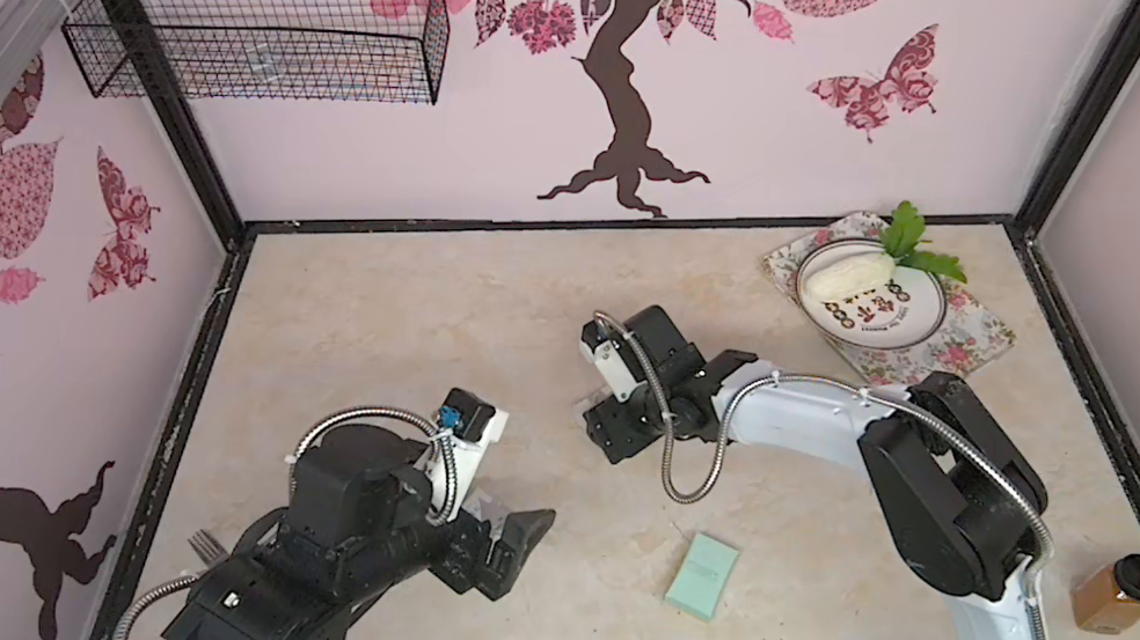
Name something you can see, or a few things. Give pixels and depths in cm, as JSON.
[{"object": "white round printed plate", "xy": [914, 300], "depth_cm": 113.1}, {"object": "mint green card", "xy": [708, 564], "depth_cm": 88.5}, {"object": "white toy radish", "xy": [905, 230], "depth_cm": 116.5}]
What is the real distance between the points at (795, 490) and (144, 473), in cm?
78.6
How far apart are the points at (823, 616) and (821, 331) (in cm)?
36.1
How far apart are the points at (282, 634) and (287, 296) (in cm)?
73.6
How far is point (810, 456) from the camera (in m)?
0.658
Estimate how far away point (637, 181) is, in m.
1.230
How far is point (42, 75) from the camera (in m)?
0.854
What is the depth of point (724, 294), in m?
1.150
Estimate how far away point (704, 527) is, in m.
0.934
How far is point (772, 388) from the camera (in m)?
0.684
